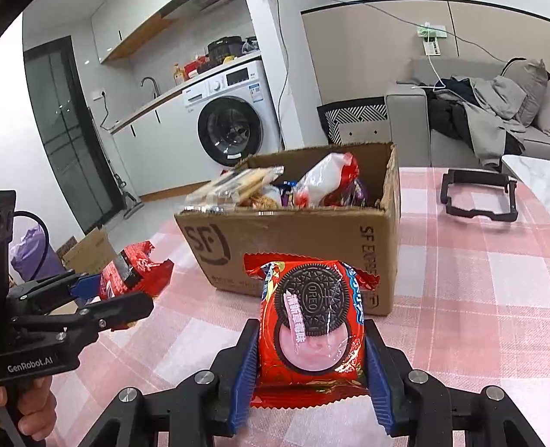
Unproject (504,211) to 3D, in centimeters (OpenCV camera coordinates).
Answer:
(35.2, -3.5, 30.1)

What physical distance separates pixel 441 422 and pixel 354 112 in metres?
2.297

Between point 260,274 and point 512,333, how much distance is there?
235 mm

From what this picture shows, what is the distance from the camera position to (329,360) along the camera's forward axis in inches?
3.51

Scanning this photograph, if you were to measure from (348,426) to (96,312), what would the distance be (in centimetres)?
20.4

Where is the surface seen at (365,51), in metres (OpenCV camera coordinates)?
(0.645, -1.398, 1.706)

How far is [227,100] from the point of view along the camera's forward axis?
5.731 ft

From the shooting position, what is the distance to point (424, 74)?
150.7 cm

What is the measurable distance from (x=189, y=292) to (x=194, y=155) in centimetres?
214.8

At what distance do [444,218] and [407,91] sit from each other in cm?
120.2

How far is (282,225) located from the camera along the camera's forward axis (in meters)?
0.217

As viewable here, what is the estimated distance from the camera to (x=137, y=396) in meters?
0.060

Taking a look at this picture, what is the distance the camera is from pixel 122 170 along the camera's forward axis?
279.9 cm

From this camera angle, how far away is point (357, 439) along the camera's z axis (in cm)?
13.9

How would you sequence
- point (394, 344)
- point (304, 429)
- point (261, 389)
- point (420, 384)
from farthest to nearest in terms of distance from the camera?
point (394, 344), point (304, 429), point (261, 389), point (420, 384)

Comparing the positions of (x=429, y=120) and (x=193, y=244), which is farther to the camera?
(x=429, y=120)

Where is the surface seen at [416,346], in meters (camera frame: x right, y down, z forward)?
(0.122, 0.104, 0.189)

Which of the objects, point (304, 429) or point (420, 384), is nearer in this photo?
point (420, 384)

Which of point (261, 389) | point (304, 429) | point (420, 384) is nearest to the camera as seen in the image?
point (420, 384)

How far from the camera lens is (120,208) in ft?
9.349

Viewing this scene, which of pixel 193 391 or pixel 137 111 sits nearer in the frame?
pixel 193 391

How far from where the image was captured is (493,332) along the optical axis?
16.6 cm

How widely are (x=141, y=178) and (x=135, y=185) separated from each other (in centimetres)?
21.7
